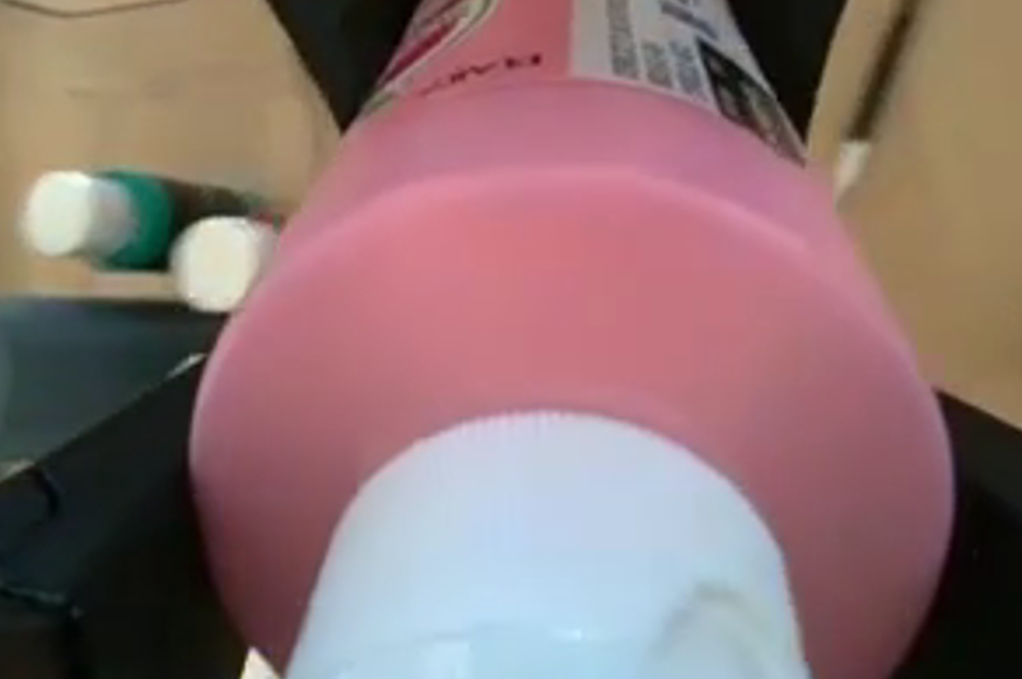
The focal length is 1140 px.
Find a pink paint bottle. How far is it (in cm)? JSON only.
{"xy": [572, 453], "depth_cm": 6.1}
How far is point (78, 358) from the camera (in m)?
0.337
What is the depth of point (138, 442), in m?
0.078
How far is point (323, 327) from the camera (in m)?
0.069
